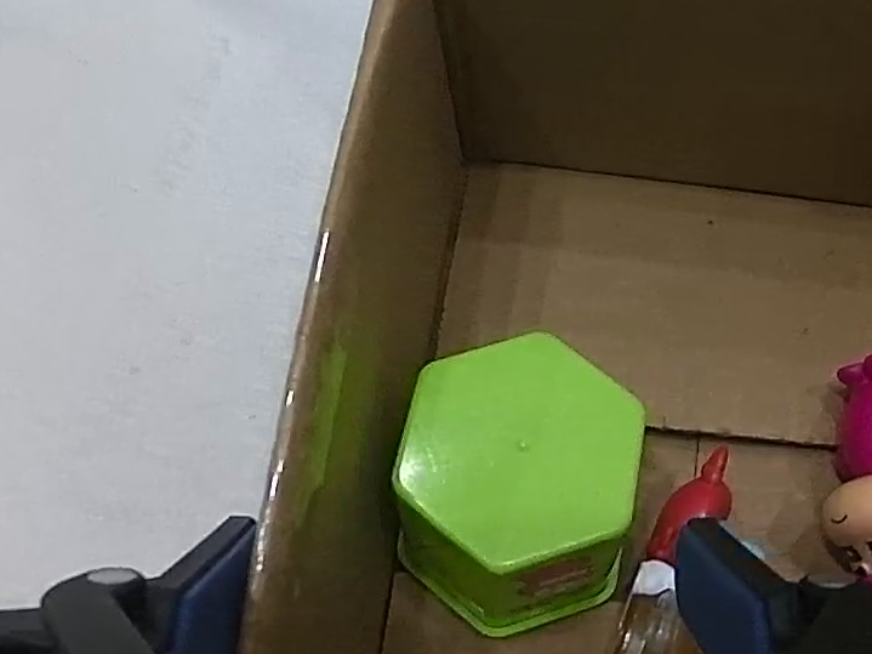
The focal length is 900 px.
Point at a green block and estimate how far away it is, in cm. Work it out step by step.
Location: (514, 483)
Endpoints: (398, 454), (633, 513)
Apparent span = √((633 - 398)² + (513 - 454)²) = 242 px
Physical span ≈ 4.6 cm
Distance from the camera = focal length · physical span / apparent span = 900 · 4.6 / 242 = 17.1 cm
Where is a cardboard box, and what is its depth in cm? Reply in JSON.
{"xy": [729, 159], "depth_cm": 22.5}
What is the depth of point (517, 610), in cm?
18.7
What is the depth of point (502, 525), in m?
0.16
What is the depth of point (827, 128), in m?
0.20
